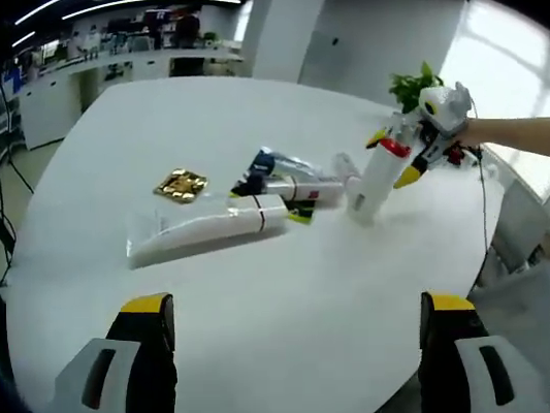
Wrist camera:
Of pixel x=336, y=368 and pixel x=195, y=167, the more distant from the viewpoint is pixel x=195, y=167.
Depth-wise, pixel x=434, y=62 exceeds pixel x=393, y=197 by 42.2in.
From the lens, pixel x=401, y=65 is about 71.4in away.
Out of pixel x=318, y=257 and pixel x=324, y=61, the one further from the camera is pixel x=324, y=61.
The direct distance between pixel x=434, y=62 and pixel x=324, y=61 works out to 67.1in.
